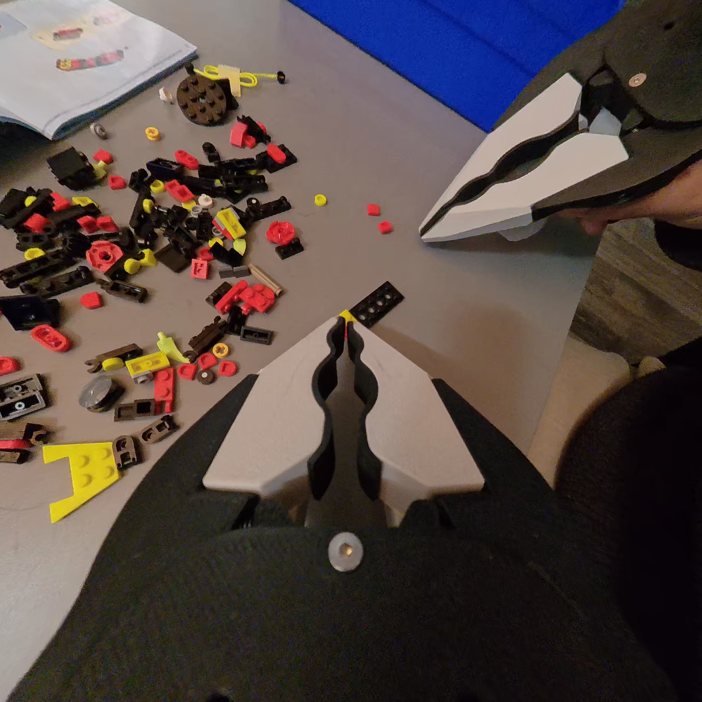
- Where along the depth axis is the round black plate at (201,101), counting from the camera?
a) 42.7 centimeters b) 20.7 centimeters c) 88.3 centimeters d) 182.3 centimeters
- b) 20.7 centimeters
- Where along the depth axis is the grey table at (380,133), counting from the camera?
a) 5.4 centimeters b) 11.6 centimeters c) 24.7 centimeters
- c) 24.7 centimeters
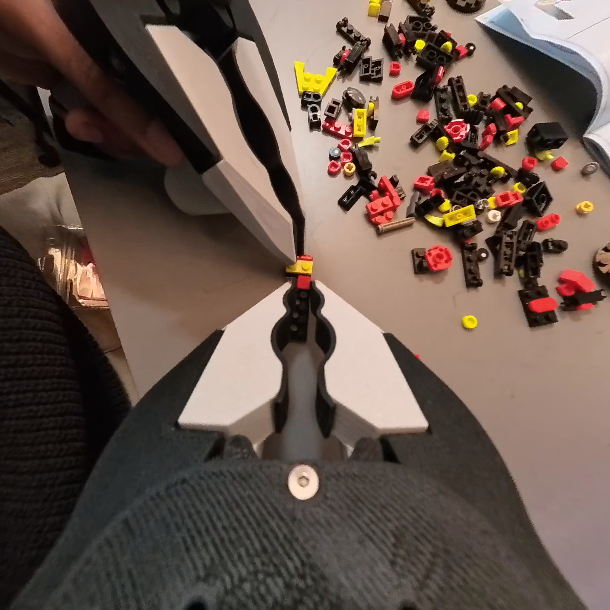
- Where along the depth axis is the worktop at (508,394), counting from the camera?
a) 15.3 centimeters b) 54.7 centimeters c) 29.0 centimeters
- a) 15.3 centimeters
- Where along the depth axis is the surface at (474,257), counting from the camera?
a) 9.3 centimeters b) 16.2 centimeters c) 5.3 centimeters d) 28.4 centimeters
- b) 16.2 centimeters
